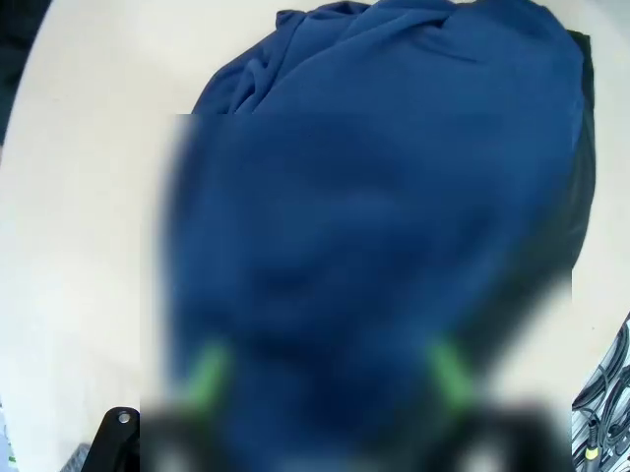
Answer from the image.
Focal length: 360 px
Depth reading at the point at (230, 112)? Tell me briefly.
It's about 19.7 cm away.
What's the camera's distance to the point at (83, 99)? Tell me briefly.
Estimated at 19.6 cm.
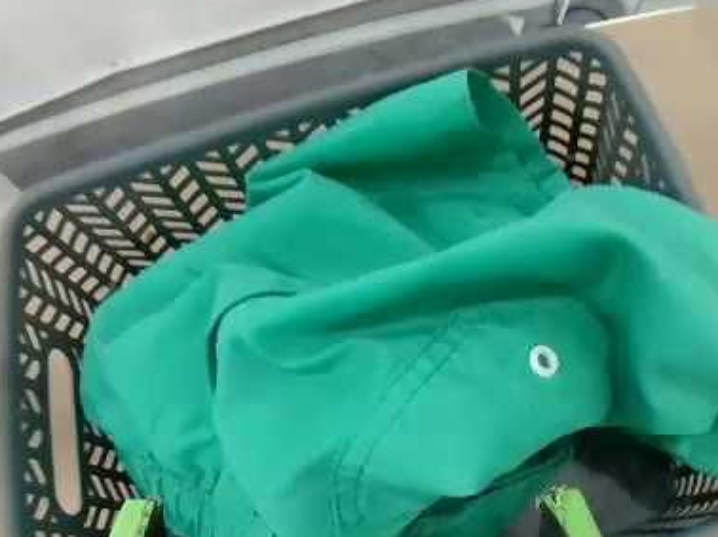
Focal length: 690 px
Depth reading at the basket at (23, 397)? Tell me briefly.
It's about 28.3 cm away.
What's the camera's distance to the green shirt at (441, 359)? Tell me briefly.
Estimated at 20.9 cm.
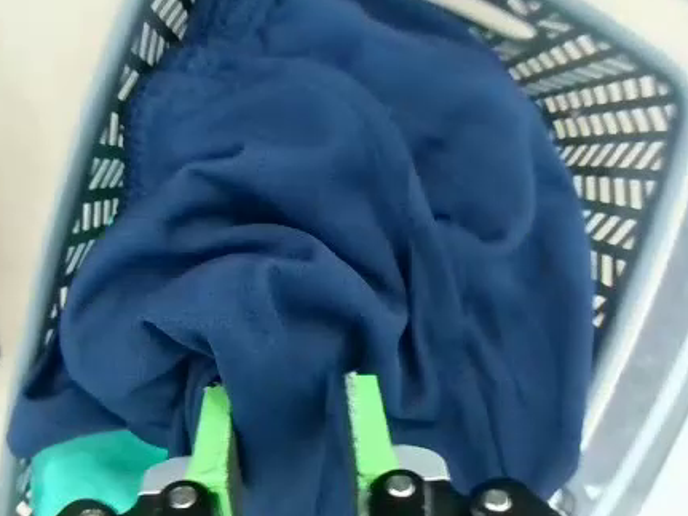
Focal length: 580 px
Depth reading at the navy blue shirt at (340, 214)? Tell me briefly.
It's about 15.5 cm away.
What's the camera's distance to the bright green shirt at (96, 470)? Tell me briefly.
Estimated at 21.7 cm.
